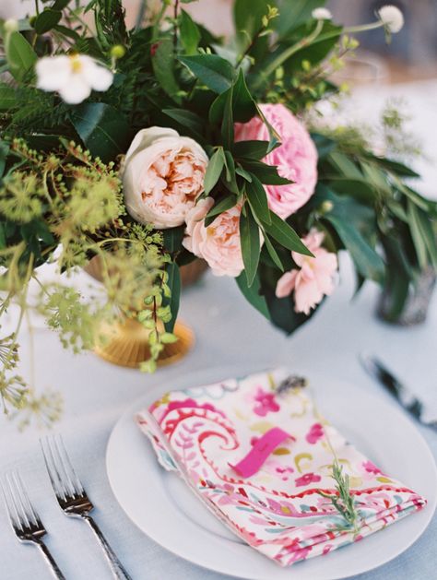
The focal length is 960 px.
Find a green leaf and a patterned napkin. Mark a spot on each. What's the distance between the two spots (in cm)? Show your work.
Green leaf: pixel (249, 243), depth ~ 80.9 cm
Patterned napkin: pixel (275, 466), depth ~ 86.1 cm
Difference in the image plane ~ 19.8 cm
Depth difference = 86.1 - 80.9 = 5.2 cm
Straight-line distance = sqrt(difference in the image plane**2 + depth difference**2) = sqrt(19.8**2 + 5.2**2) = 20.5 cm
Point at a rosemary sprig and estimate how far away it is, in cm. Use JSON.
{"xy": [343, 497], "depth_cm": 77.9}
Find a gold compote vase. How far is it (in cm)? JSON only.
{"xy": [135, 335], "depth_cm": 102.3}
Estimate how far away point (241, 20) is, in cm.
99.0
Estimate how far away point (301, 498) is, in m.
0.818
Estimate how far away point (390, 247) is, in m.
1.083
